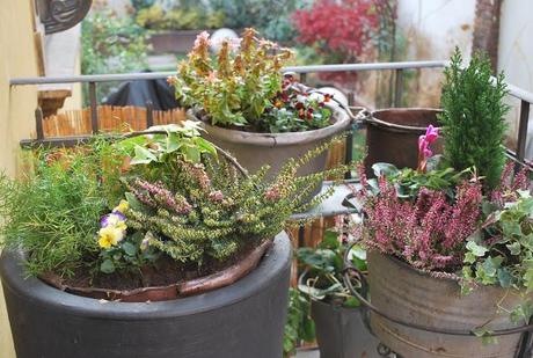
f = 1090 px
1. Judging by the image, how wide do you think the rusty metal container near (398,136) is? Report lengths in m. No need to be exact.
0.21 metres
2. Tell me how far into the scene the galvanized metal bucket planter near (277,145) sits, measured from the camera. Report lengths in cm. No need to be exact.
240 centimetres
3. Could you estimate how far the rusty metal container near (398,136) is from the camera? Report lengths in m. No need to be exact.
2.51 metres
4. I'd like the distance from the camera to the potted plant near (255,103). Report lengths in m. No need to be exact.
2.44 metres
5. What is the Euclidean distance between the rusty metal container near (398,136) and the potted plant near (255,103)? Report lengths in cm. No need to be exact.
34 centimetres
